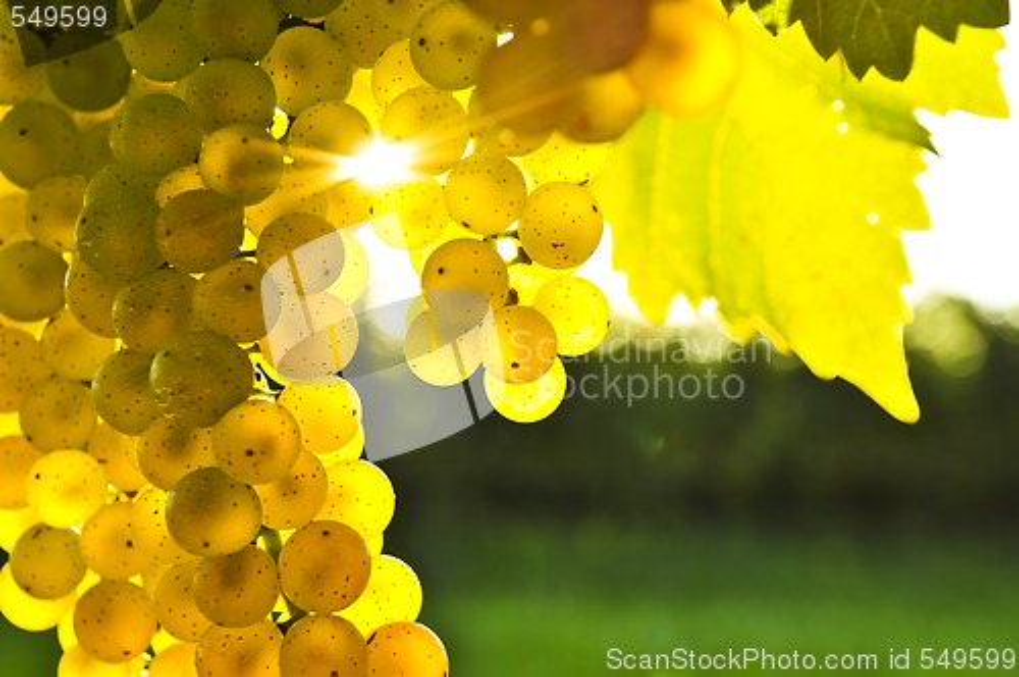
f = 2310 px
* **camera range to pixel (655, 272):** 39.0 centimeters
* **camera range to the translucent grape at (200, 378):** 34.7 centimeters
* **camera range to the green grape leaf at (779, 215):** 38.1 centimeters
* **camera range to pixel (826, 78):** 38.1 centimeters
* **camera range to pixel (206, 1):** 34.8 centimeters
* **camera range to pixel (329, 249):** 34.6 centimeters
